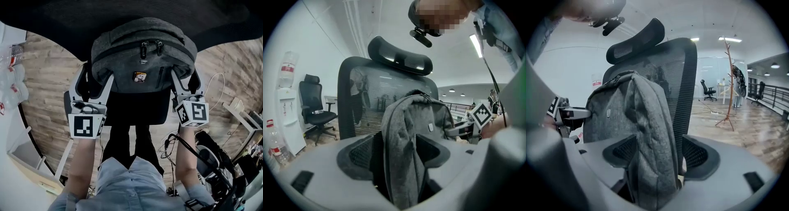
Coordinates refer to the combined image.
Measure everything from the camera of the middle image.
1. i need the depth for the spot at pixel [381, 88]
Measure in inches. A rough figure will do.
About 9 inches.
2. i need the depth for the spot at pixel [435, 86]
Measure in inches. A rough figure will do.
About 14 inches.
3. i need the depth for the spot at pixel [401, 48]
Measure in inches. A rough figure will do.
About 103 inches.
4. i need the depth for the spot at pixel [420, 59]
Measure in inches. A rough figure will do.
About 12 inches.
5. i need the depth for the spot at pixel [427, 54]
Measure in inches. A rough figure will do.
About 108 inches.
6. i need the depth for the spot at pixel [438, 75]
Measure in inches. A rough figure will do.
About 152 inches.
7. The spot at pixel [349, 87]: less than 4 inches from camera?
No.
